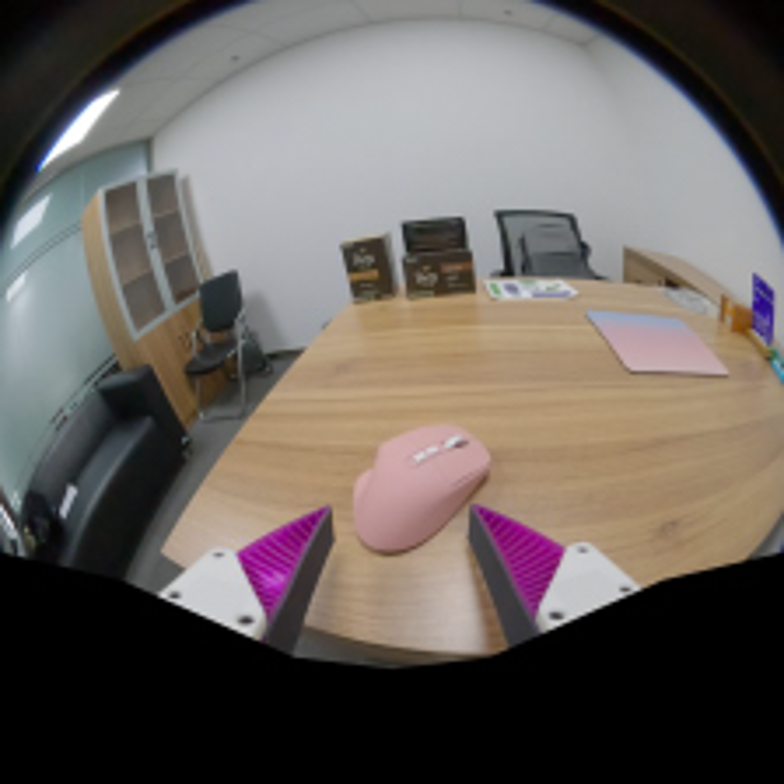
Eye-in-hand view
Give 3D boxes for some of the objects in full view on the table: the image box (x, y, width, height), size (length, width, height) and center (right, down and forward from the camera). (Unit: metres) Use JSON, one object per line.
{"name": "pink computer mouse", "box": [354, 424, 136, 129], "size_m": [0.116, 0.072, 0.039], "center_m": [0.021, 0.071, 0.228]}

